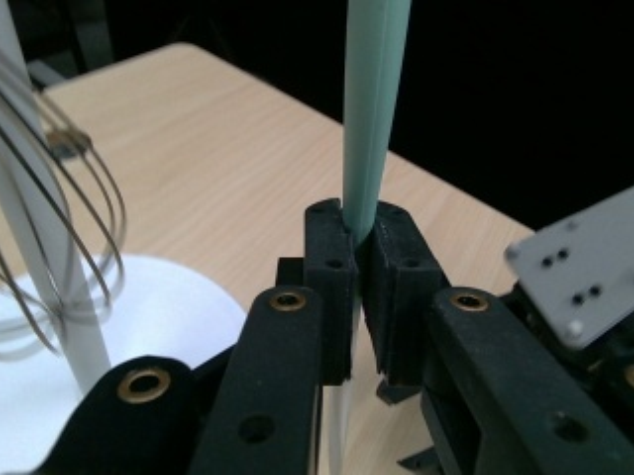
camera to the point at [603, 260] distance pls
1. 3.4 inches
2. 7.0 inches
2.
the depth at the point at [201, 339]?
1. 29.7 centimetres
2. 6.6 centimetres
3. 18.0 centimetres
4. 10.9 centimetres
1.
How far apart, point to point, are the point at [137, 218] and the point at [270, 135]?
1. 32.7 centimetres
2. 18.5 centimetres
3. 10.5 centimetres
2.
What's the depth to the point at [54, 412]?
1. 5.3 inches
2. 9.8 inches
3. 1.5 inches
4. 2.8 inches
2.
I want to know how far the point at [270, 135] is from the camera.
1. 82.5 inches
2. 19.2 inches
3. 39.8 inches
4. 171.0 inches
2.
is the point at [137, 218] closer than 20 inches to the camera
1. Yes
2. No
1.
